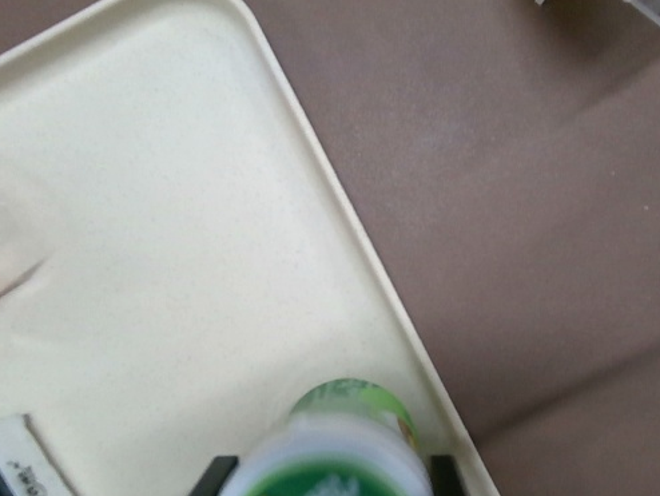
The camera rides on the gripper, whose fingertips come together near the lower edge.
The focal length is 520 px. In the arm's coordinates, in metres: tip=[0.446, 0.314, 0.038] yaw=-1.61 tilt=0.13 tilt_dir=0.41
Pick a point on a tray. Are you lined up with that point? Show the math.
Tray: at (210, 282)
Where the gripper would land: (336, 474)
Error right in the picture ≈ -0.053 m
Error up in the picture ≈ 0.060 m
Picture right, in the arm's axes = (cos(yaw), sin(yaw)) = (cos(-1.61), sin(-1.61)) = (-0.039, -0.999)
Picture up, in the arm's axes = (-sin(yaw), cos(yaw)) = (0.999, -0.039)
Move = error right × picture right + error up × picture up = -0.053 × (-0.039, -0.999) + 0.060 × (0.999, -0.039) = (0.062, 0.051) m
New position = tip + move = (0.446, 0.314) + (0.062, 0.051) = (0.508, 0.365) m
Distance to move = √(0.062² + 0.051²) = 0.080 m
Lined up (within 0.02 m)? 0.080 ≥ 0.02, so no
